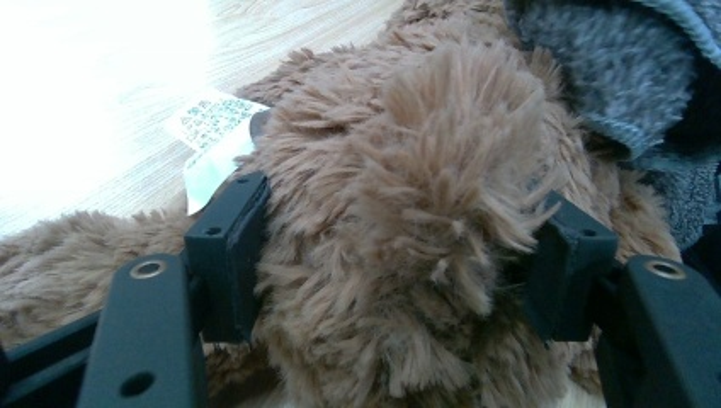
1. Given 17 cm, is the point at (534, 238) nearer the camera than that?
Yep.
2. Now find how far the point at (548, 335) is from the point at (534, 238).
2.1 cm.
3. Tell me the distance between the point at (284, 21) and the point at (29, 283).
33.3 cm.
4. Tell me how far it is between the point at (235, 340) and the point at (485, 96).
8.1 cm.
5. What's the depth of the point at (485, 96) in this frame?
8.8 cm.
